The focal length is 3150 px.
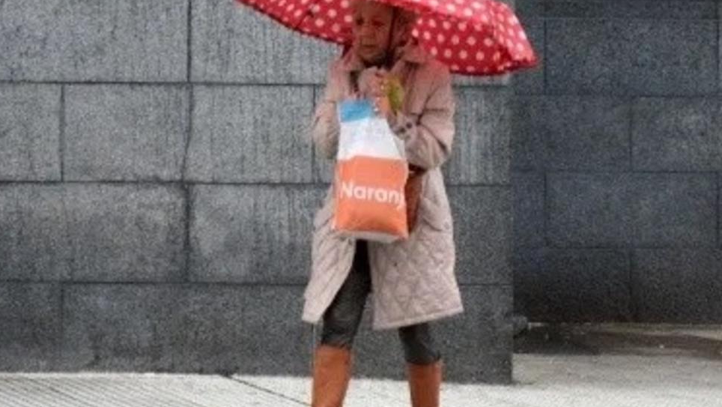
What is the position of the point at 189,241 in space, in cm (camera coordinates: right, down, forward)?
(-76, 17, 1400)

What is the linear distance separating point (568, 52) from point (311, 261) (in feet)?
13.8

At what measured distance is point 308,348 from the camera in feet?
46.0

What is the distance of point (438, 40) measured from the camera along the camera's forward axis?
1113cm

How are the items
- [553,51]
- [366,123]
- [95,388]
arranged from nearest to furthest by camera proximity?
[366,123] < [95,388] < [553,51]

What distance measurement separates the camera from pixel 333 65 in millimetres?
10834

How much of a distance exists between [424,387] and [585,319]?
7109 millimetres

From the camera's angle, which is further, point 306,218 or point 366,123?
point 306,218

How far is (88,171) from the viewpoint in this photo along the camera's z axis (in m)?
14.0

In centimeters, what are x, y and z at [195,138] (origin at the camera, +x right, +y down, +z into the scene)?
(-73, -29, 1400)

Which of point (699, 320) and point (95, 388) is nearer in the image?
point (95, 388)

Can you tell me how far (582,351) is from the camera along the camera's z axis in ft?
52.9

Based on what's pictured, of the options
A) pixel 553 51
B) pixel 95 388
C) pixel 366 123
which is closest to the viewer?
pixel 366 123

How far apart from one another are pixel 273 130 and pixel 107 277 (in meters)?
0.99

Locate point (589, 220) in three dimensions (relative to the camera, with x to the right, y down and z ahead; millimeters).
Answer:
(1303, 98, 17951)

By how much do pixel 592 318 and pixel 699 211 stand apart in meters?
0.86

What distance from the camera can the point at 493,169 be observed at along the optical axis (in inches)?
557

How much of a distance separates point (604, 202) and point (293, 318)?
4280 millimetres

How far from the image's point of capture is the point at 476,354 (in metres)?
14.1

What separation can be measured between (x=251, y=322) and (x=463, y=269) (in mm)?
987

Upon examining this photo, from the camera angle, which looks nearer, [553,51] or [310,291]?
[310,291]

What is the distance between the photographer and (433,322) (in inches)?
548

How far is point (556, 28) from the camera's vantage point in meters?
17.8
